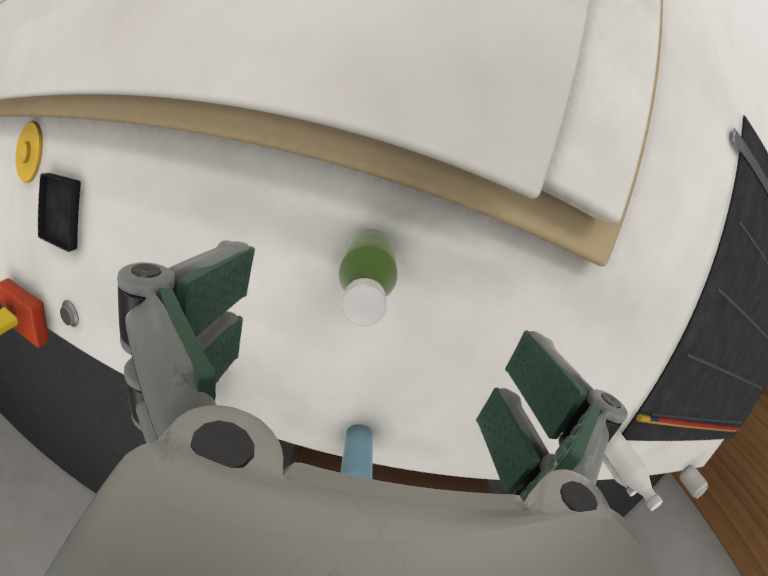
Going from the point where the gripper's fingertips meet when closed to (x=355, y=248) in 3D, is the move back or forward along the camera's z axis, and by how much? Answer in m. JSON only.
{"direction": "forward", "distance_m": 0.146}

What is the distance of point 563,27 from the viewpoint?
202 millimetres

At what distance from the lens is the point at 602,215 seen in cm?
28.3

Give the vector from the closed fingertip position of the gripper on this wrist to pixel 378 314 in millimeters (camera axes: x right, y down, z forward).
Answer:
(-1, -6, 86)

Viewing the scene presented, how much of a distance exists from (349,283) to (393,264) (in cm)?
6.0

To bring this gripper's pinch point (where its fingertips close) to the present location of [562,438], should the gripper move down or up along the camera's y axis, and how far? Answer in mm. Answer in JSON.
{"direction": "down", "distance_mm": 26}

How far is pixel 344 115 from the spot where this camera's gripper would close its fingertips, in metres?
0.202

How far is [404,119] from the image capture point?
0.239 metres

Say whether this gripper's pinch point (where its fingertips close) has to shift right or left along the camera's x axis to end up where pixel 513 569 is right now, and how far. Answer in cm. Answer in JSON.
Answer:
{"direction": "right", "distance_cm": 1.7}

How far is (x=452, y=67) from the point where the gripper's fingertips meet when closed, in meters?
0.239

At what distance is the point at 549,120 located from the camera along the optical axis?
0.774ft

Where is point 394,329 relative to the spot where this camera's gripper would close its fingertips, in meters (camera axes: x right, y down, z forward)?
(0.016, 0.030, 0.289)

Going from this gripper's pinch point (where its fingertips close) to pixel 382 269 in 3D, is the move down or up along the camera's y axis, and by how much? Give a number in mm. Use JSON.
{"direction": "up", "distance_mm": 38}

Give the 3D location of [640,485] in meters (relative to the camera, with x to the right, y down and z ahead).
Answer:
(0.464, 0.357, 0.369)

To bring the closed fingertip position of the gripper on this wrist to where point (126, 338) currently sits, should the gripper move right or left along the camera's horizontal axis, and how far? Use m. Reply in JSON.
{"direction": "left", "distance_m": 0.063}

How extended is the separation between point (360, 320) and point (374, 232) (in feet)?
0.502

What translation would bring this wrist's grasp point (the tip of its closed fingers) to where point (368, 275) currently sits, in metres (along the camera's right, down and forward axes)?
(-0.009, -0.033, 0.110)

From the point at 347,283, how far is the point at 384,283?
2.9 cm

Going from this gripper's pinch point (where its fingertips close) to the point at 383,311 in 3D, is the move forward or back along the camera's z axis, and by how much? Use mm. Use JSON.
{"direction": "forward", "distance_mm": 85}

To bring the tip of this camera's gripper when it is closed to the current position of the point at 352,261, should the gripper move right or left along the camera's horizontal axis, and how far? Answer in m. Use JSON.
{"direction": "left", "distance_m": 0.023}
